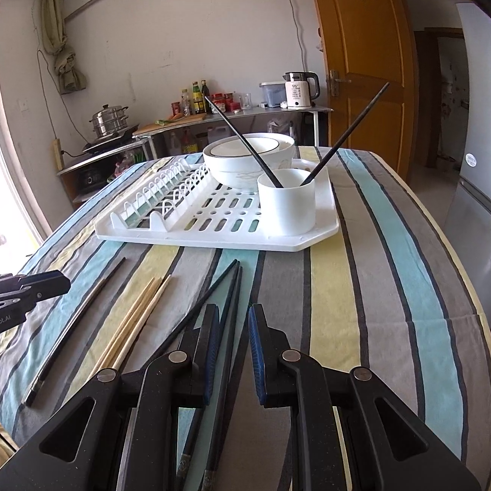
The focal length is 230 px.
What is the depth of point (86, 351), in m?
0.191
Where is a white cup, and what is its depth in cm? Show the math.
Location: (289, 208)
Edges: (260, 204), (315, 200)
Size in the image = sqrt((315 - 260)^2 + (204 - 200)^2) = 55 px
Actual size ≈ 6.3 cm
Distance = focal length * actual size / size in the image = 230 * 6.3 / 55 = 26.3 cm
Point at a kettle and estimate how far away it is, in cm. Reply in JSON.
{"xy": [299, 97], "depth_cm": 107.2}
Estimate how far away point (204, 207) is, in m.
0.373
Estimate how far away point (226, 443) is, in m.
0.122
